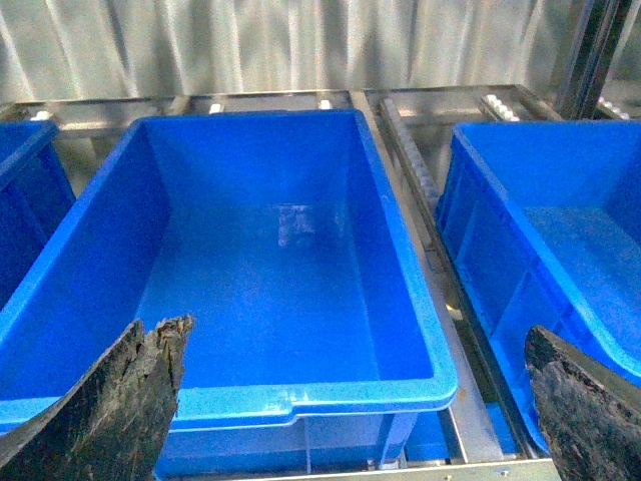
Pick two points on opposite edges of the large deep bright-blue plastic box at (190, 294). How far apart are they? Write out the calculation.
True span ≈ 35.7 cm
Edges: (7, 304), (424, 283)
Apparent span = √((424 - 7)² + (304 - 283)²) = 418 px
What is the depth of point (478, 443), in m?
0.37
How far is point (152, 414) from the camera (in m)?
0.09
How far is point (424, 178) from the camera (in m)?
0.72
